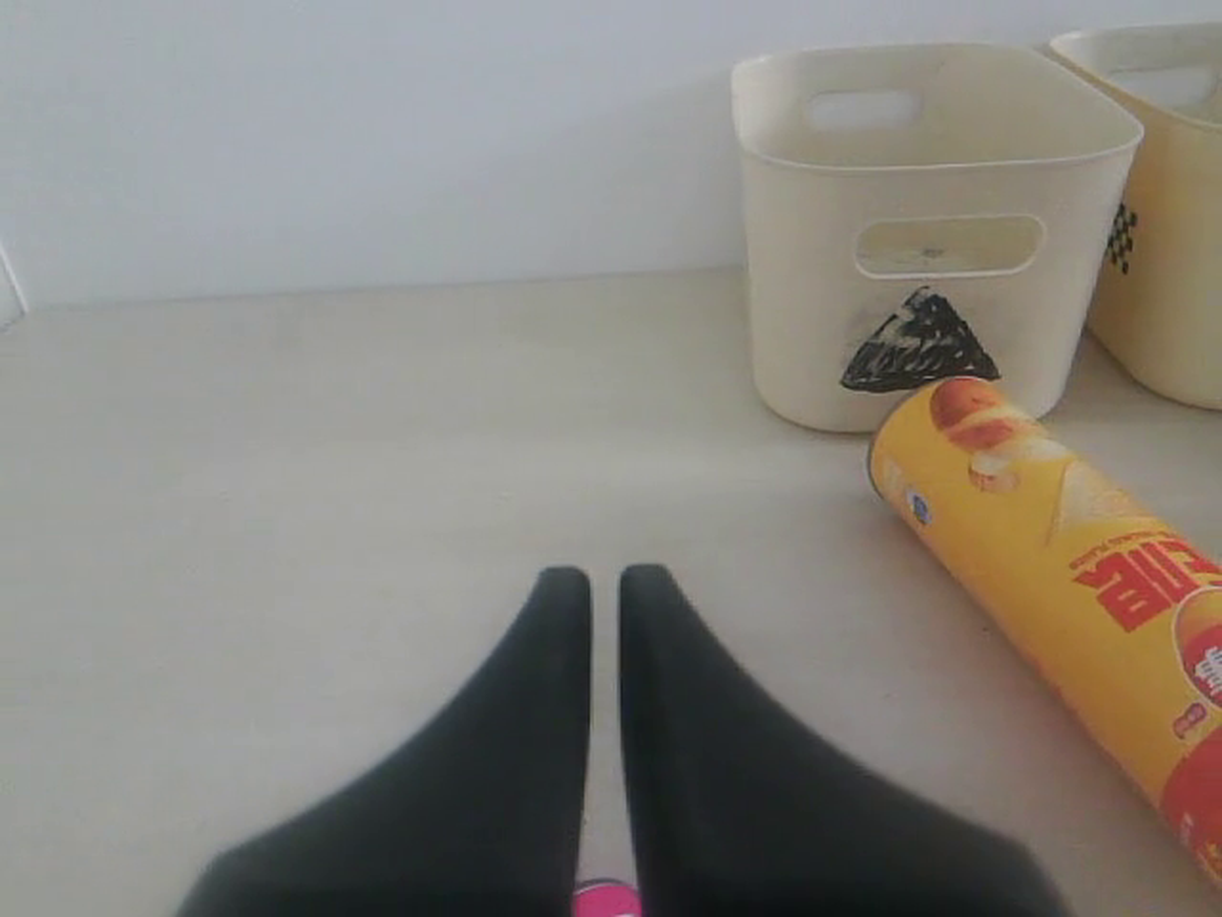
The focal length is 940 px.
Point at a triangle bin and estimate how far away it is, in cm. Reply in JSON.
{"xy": [936, 190], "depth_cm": 39.7}
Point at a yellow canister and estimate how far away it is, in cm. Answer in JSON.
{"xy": [1070, 572], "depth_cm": 30.7}
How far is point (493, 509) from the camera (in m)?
0.46
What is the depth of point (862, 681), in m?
0.35
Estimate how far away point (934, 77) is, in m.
0.60
